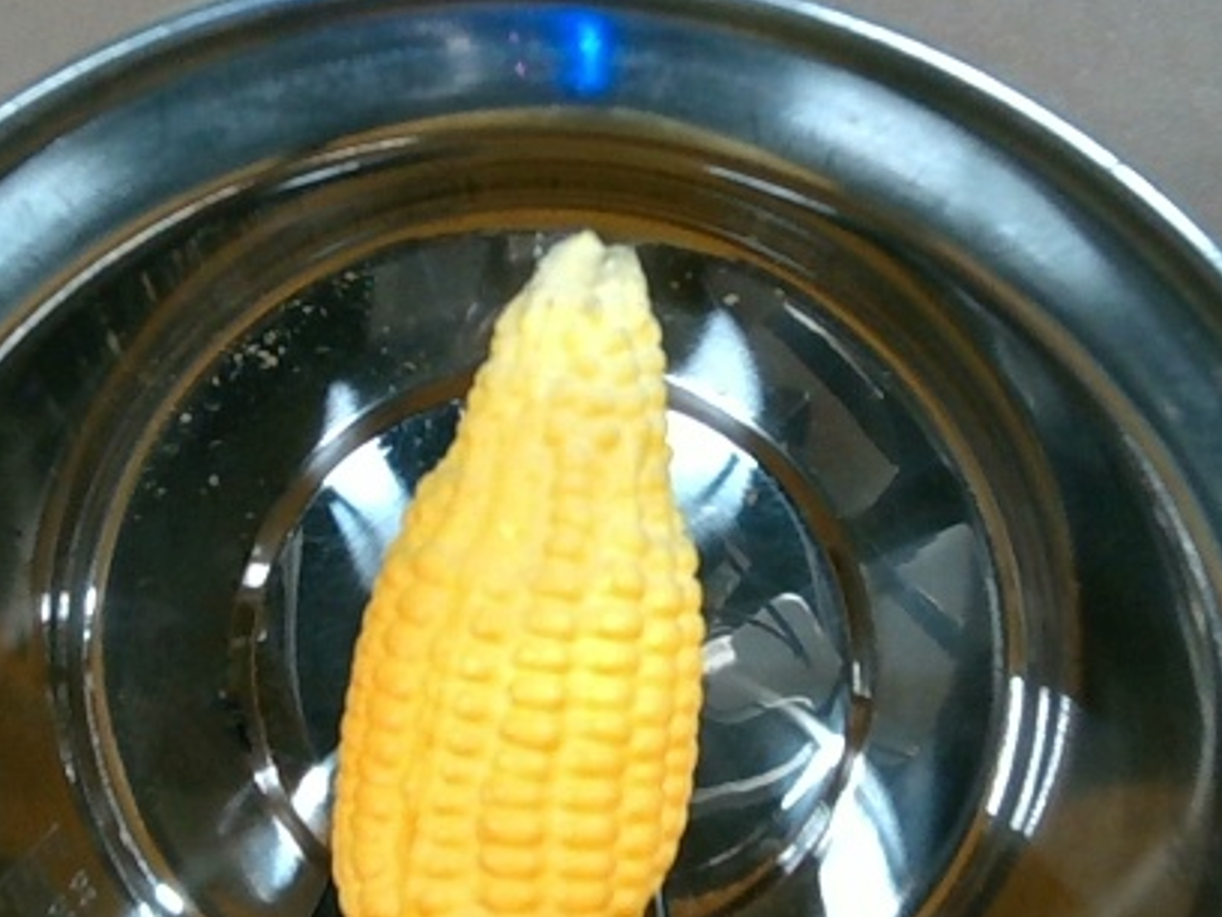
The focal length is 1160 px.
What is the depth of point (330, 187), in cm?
14.7
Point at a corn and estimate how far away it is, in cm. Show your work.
Location: (522, 702)
Endpoints: (347, 712), (696, 744)
Size in pixels = √((696 − 347)² + (744 − 712)²) = 350 px
Physical size ≈ 4.1 cm
Distance from the camera = focal length × physical size / size in pixels = 1160 × 4.1 / 350 = 13.6 cm
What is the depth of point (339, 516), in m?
0.214
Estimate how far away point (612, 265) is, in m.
0.142
